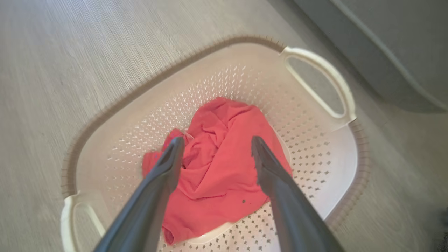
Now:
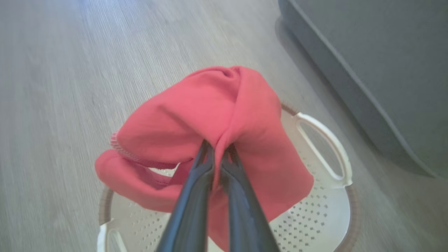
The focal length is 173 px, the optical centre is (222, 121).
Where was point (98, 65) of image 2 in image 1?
[62, 43]
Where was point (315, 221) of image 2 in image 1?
[318, 171]
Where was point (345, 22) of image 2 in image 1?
out of view
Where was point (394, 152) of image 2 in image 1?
[397, 89]
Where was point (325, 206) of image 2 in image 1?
[328, 153]
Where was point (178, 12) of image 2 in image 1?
out of view
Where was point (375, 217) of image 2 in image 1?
[382, 166]
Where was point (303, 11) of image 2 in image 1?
out of view
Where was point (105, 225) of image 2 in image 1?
[70, 198]
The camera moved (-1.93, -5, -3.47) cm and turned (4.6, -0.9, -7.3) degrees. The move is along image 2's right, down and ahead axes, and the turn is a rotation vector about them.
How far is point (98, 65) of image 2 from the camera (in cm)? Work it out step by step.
Match in image 1: (62, 43)
Lens distortion: too large to triangulate
Estimated depth ≈ 43.7 cm
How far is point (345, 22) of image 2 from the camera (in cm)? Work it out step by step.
Match in image 1: out of view, so can't triangulate
Estimated depth ≈ 29.3 cm
